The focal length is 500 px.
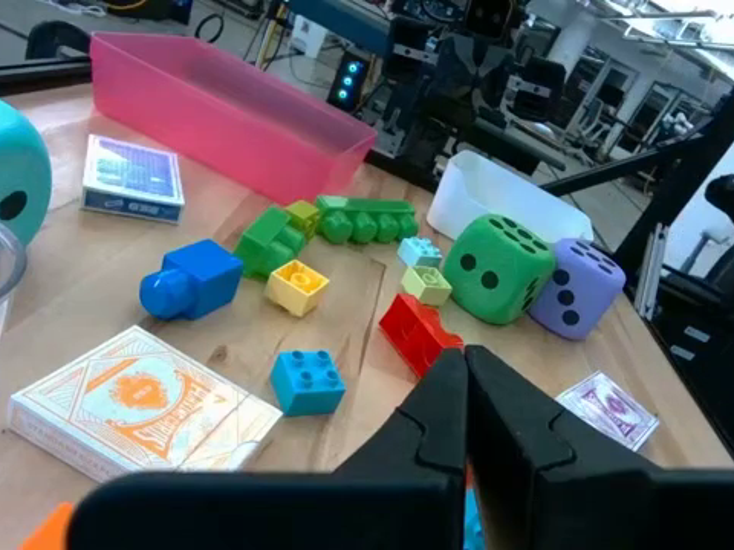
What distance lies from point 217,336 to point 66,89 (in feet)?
1.190

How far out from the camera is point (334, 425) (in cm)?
28.7

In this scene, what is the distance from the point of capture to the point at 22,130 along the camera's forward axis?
0.267 meters

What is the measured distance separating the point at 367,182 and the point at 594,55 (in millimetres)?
4588

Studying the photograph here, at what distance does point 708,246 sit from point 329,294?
8.773 ft

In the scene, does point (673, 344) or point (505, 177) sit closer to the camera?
point (505, 177)

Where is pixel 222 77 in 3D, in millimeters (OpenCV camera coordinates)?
(-182, -253, 655)

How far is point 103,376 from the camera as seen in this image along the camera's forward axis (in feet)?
0.772

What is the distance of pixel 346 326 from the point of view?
372 millimetres

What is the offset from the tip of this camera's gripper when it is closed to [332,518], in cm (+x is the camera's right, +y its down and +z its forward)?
(-2.4, -0.2, -7.1)

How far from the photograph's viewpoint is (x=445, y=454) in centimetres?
6.1

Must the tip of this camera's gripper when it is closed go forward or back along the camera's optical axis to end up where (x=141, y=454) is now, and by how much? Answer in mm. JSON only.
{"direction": "forward", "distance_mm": 102}

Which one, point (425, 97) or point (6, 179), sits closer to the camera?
point (6, 179)

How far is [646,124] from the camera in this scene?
4.400 m

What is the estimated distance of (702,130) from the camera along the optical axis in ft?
2.086

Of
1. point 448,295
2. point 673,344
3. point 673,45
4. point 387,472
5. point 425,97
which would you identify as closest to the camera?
point 387,472

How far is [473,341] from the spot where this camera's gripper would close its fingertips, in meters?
0.324

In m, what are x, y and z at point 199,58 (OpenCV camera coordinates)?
(-0.209, -0.273, 0.648)

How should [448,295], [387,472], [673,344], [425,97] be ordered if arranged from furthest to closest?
1. [673,344]
2. [425,97]
3. [448,295]
4. [387,472]

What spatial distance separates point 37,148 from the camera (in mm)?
277

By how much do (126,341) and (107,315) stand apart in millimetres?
45

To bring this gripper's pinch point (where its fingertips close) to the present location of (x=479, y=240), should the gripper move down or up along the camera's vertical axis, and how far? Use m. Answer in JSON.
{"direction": "up", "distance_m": 0.052}

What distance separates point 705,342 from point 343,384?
0.742 m

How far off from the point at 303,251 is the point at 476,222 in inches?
6.29

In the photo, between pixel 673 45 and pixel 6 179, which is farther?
pixel 673 45

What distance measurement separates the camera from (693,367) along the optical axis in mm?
782

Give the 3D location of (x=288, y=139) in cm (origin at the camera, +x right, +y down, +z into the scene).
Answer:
(-6.9, -12.1, 45.5)
